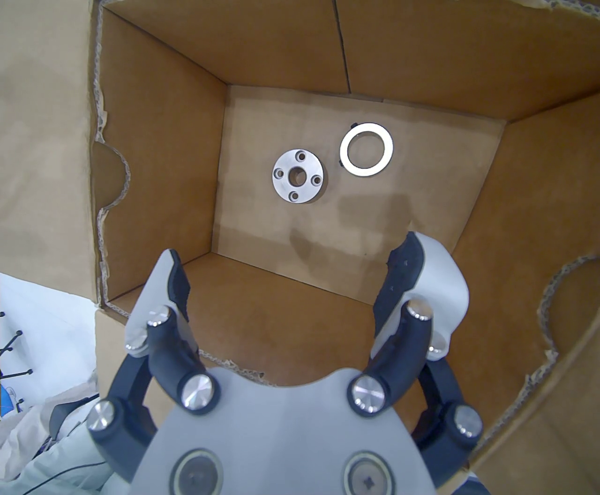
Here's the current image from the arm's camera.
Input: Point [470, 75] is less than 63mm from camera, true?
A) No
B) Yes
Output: A
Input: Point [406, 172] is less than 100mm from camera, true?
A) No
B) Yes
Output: A
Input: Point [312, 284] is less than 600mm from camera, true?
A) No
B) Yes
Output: B
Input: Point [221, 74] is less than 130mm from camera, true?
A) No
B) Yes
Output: A
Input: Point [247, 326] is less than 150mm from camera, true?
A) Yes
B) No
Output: B
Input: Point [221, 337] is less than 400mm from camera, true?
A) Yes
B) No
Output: A
